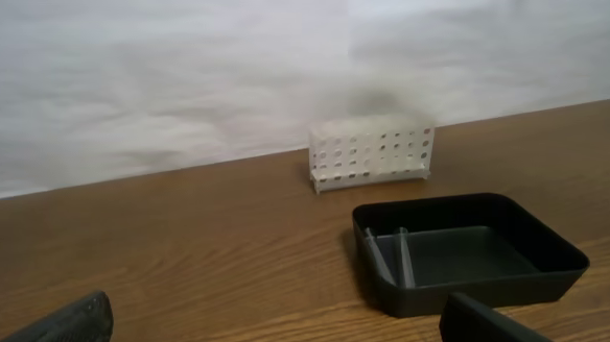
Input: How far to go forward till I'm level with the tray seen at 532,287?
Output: 6.3 inches.
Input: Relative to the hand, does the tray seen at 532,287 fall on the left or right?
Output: Right.
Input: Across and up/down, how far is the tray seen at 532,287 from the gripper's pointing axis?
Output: Right: 8.7 inches, down: 5.2 inches.
